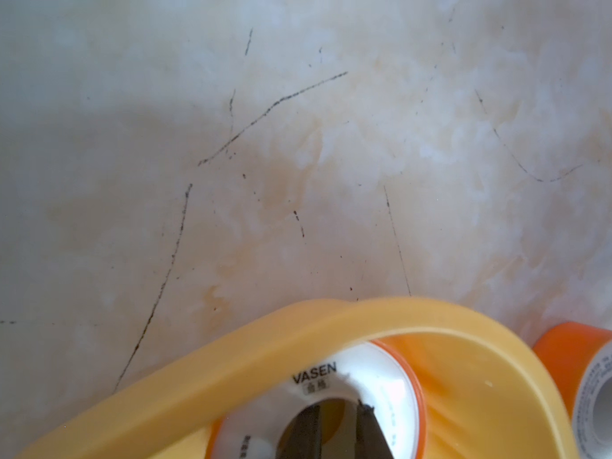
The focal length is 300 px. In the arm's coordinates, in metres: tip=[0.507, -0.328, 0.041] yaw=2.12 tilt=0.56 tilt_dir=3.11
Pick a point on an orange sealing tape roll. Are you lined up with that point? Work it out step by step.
Orange sealing tape roll: pixel (605, 369)
Where the gripper would land: (331, 426)
Offset right in the picture ~ 0.134 m
Offset up in the picture ~ 0.001 m
Picture right, in the arm's axes = (cos(yaw), sin(yaw)) = (cos(2.12), sin(2.12)) = (-0.522, 0.853)
Picture up, in the arm's axes = (-sin(yaw), cos(yaw)) = (-0.853, -0.522)
Move = offset right * picture right + offset up * picture up = 0.134 * (-0.522, 0.853) + 0.001 * (-0.853, -0.522) = (-0.071, 0.114) m
New position = tip + move = (0.507, -0.328) + (-0.071, 0.114) = (0.436, -0.214) m
Length of the move = sqrt((-0.071)**2 + 0.114**2) = 0.134 m
Lined up (within 0.02 m)? 0.134 >= 0.02, so no
